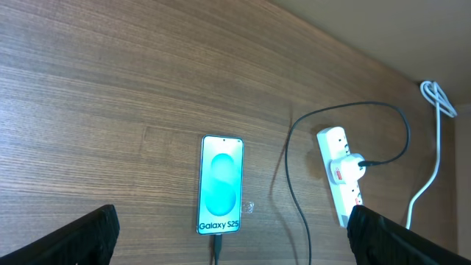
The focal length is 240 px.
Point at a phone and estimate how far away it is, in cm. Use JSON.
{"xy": [219, 203], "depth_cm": 36.1}
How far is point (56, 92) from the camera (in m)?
0.285
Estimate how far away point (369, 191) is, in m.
0.548
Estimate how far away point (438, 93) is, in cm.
71.5
